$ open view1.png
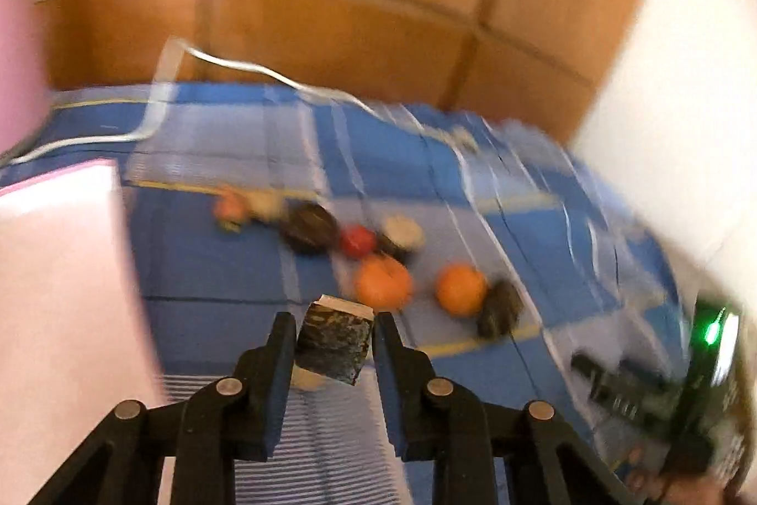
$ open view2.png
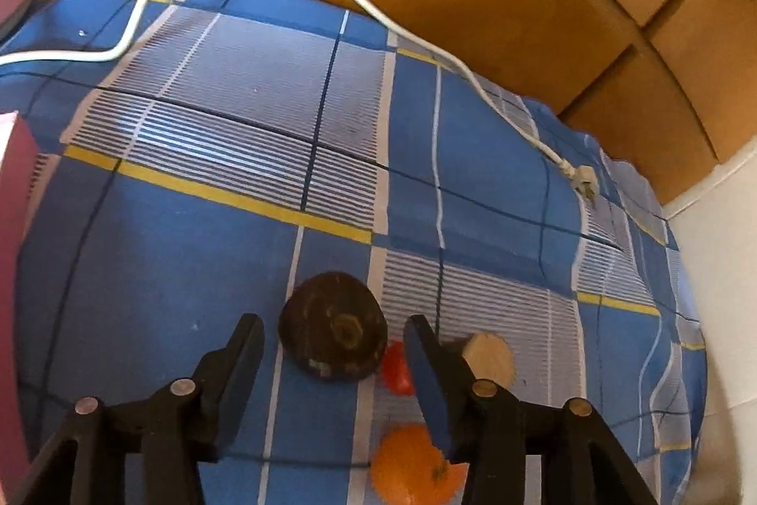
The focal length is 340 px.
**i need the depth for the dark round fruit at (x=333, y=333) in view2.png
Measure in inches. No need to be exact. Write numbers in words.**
five inches

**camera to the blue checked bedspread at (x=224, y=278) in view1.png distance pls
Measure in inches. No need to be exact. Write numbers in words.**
eight inches

